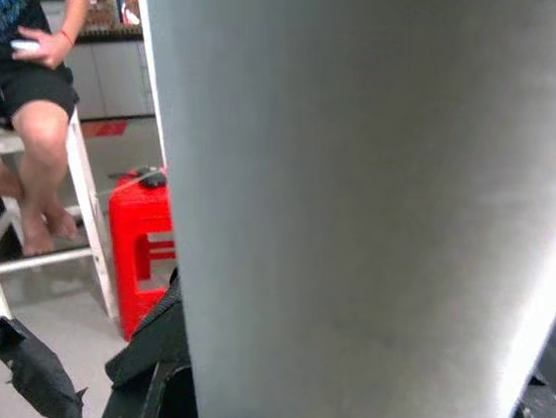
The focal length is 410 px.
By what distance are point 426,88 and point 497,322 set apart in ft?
0.102

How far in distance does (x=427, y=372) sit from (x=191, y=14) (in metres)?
0.050

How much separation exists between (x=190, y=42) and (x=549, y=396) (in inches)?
2.85

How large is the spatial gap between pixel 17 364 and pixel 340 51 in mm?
231

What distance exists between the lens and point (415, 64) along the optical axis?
3.7 cm

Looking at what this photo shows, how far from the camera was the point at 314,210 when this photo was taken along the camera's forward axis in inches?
1.74

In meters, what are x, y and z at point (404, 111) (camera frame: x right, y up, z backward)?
(0.012, 0.009, -0.038)

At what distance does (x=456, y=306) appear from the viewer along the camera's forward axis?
0.048m

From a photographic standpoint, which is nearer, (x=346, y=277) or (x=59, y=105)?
(x=346, y=277)

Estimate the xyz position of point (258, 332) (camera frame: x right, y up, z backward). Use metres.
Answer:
(-0.003, -0.016, -0.053)

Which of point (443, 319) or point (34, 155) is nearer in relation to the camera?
point (443, 319)

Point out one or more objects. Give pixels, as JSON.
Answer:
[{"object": "white stool", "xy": [91, 214]}, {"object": "red can", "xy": [143, 254]}]

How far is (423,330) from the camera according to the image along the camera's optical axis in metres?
0.049

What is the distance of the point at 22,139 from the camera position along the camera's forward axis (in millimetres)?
1053

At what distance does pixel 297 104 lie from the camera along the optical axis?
0.131 feet

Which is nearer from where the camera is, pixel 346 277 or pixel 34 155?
pixel 346 277

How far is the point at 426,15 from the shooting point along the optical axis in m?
0.035

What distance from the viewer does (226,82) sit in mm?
42
